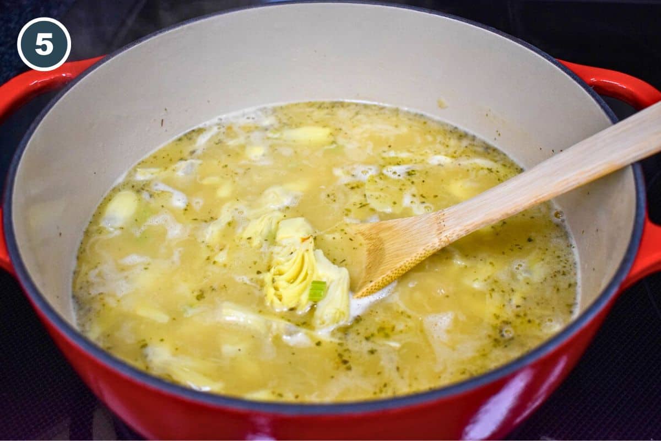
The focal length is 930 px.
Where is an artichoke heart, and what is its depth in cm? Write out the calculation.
Pixel: (303, 274)
Opposite edges: (277, 228), (334, 324)
Size in pixels = √((334 - 277)² + (324 - 228)²) = 112 px
Physical size ≈ 4.8 cm
Depth = focal length · physical size / size in pixels = 930 · 4.8 / 112 = 39.9 cm
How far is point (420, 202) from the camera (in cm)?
45.4
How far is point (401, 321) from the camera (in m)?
0.40
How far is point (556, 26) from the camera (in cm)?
52.3
